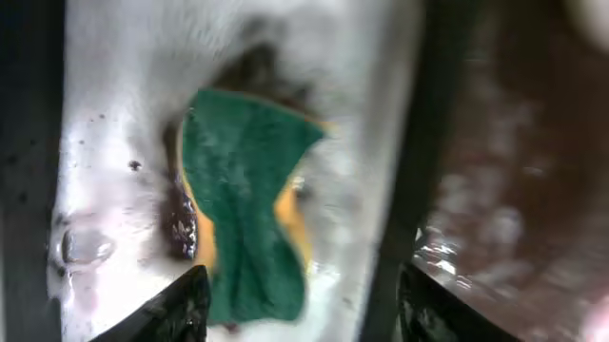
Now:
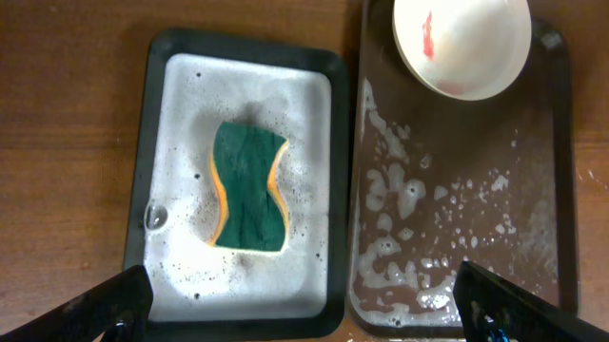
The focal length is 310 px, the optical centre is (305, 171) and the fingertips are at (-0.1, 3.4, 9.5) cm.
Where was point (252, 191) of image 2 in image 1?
[254, 227]
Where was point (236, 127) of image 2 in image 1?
[230, 103]
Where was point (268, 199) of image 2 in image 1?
[280, 244]
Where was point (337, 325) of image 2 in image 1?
out of view
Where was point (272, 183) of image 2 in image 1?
[290, 215]
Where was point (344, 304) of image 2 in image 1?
out of view
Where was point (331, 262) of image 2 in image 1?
[371, 312]
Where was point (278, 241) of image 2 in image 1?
[293, 309]
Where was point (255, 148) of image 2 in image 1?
[264, 152]
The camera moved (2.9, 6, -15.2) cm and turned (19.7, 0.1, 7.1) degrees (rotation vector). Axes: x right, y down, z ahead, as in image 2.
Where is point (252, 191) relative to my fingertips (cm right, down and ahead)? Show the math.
Same point in image 1: (254, 227)
Lens distortion: small
With the camera's turn undone = (254, 227) rotated by (-19.7, -0.1, -7.1) degrees = (262, 357)
Shift in y = 357 - 191 = 166 px
Pixels from centre = 357 - 171 = 186 px
Depth = (focal length * move down - pixels from centre * move ahead) / shift = (310 * 6 - 186 * (-15.2)) / 166 = (1860 - (-2827.2)) / 166 = 4687.2 / 166 = 28.2 cm
Right of the camera = (x - centre x) * depth / focal length = (252 - 305) * 28.2 / 310 = -4.8 cm
Down from the camera = (y - centre y) * depth / focal length = (191 - 171) * 28.2 / 310 = 1.8 cm
Offset = (right, down, depth) - fingertips = (-4.8, 1.8, 28.2) - (-0.1, 3.4, 9.5) = (-4.7, -1.6, 18.7) cm
Between the fingers? no
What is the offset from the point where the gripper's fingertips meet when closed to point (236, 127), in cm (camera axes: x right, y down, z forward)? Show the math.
Same point in image 1: (230, 103)
Lens distortion: small
With the camera's turn undone = (230, 103) rotated by (-19.7, -0.1, -7.1) degrees = (229, 220)
Shift in y = 220 - 127 = 93 px
Pixels from centre = 220 - 171 = 49 px
Depth = (focal length * move down - pixels from centre * move ahead) / shift = (310 * 6 - 49 * (-15.2)) / 93 = (1860 - (-744.8)) / 93 = 2604.8 / 93 = 28.0 cm
Right of the camera = (x - centre x) * depth / focal length = (236 - 305) * 28.0 / 310 = -6.2 cm
Down from the camera = (y - centre y) * depth / focal length = (127 - 171) * 28.0 / 310 = -4.0 cm
Offset = (right, down, depth) - fingertips = (-6.2, -4.0, 28.0) - (-0.1, 3.4, 9.5) = (-6.1, -7.4, 18.5) cm
Between the fingers? no
